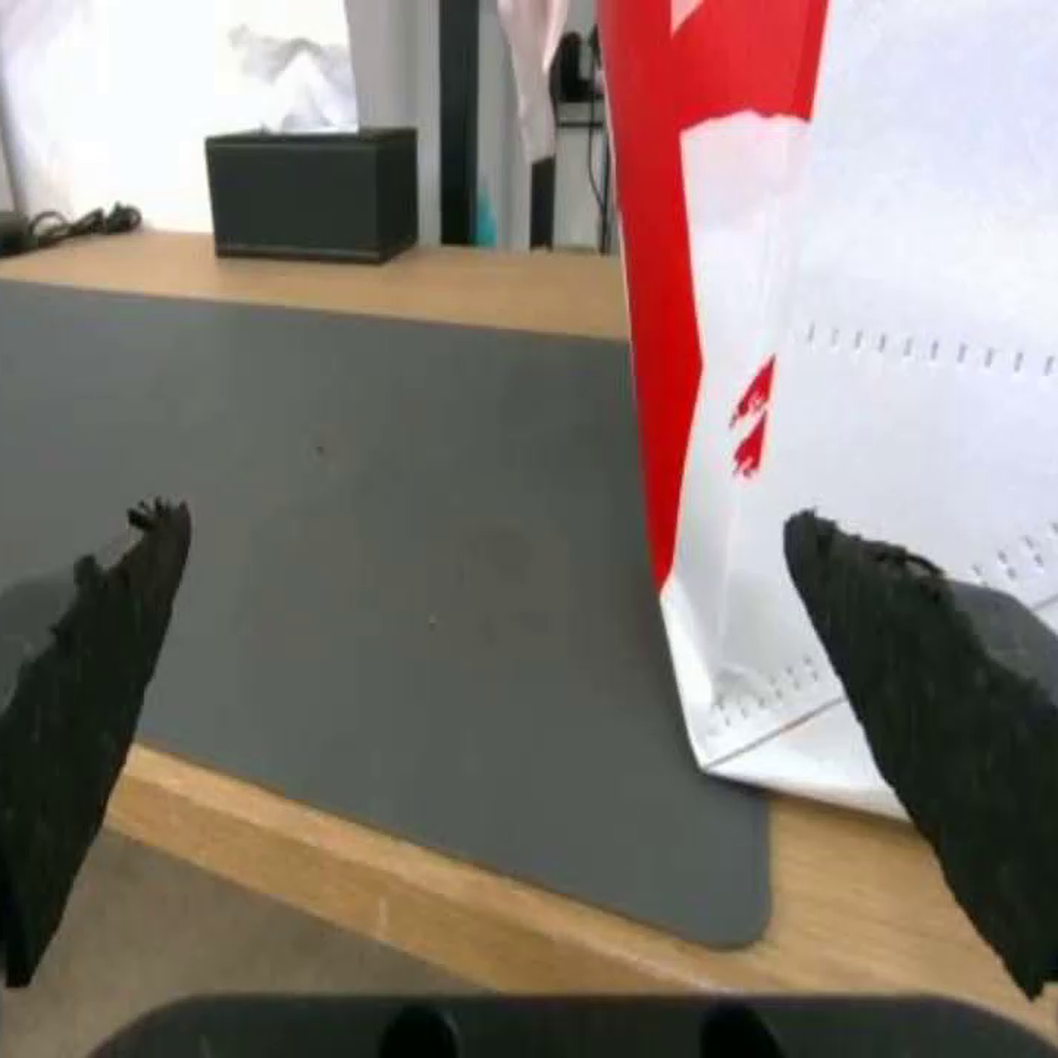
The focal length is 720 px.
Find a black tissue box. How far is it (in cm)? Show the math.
Location: (306, 196)
Edges: (212, 200), (416, 194)
Apparent span = sqrt((416 - 212)^2 + (200 - 194)^2) = 204 px
Physical span: about 22.6 cm
Distance = focal length * physical span / apparent span = 720 * 22.6 / 204 = 79.8 cm
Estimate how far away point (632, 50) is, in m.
0.216
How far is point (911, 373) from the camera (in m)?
0.174
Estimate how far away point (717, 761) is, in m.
0.217
